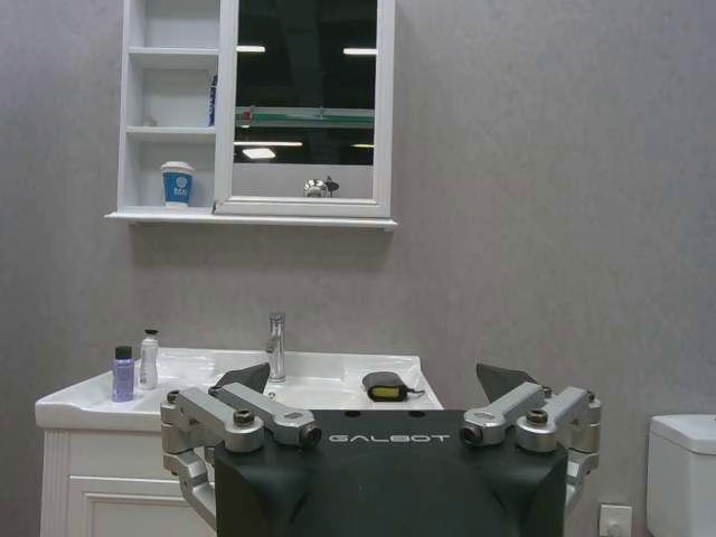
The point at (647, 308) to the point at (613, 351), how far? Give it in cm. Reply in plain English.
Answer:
Estimated: 16 cm.
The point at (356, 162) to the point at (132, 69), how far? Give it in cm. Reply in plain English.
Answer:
Estimated: 69 cm.
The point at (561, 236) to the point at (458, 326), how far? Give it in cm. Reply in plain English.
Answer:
Estimated: 40 cm.
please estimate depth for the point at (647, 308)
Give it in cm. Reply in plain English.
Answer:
128 cm from the camera.
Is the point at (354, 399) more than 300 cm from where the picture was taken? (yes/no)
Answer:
No.
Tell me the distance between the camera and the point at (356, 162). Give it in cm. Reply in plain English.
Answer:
Around 122 cm.
